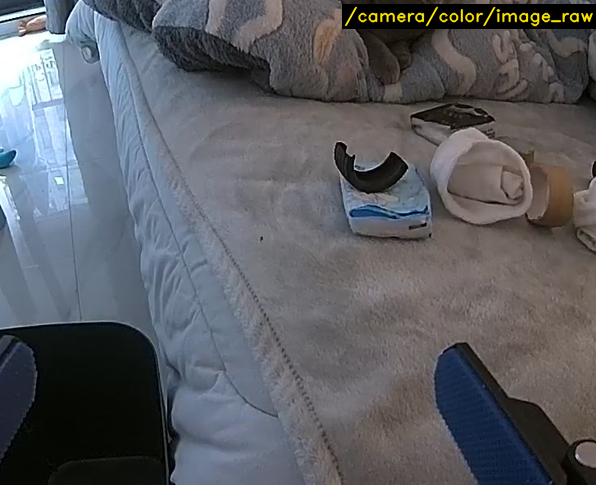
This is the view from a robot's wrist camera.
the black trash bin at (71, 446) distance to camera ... 57.4 cm
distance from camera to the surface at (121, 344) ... 45.7 cm
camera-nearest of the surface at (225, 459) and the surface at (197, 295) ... The surface at (225, 459)
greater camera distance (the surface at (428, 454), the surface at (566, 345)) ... The surface at (566, 345)
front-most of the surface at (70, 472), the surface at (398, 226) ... The surface at (398, 226)
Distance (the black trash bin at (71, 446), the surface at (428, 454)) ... 52.8 cm
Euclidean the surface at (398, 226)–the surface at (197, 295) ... 14.4 cm
